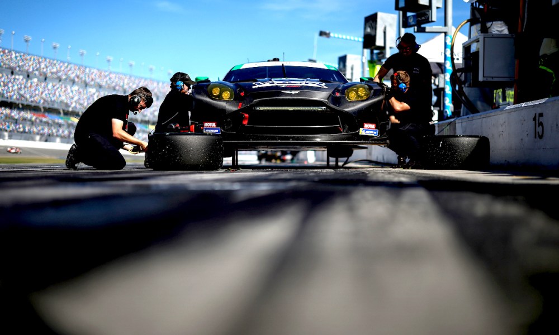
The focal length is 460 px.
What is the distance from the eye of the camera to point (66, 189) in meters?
1.56

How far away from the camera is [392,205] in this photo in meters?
1.22

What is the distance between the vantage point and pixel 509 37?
8602mm

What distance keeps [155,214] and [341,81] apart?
4495 millimetres

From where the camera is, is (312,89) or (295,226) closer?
(295,226)

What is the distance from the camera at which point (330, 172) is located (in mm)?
3301

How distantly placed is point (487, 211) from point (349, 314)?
67 centimetres

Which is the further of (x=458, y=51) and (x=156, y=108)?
(x=156, y=108)

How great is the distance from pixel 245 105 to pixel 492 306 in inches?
144

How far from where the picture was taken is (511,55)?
8.58m

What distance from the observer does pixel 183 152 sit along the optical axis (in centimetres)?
359

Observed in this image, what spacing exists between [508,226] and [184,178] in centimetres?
150

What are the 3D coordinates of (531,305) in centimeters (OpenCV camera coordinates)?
(37, 20, 68)

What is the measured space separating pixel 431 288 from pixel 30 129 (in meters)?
41.9

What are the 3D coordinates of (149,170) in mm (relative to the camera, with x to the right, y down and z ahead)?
(-1012, 24, 3605)

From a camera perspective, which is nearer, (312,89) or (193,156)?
(193,156)

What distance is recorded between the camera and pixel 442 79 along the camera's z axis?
1365cm

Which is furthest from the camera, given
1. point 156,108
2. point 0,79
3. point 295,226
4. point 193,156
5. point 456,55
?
point 156,108

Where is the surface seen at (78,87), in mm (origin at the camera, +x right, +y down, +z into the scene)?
(-19865, -7874, 45781)

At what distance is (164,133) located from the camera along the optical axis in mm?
3654

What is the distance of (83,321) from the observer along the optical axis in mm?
625

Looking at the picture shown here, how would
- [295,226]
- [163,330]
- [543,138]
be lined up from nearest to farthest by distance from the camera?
[163,330], [295,226], [543,138]

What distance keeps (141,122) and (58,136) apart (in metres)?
14.6
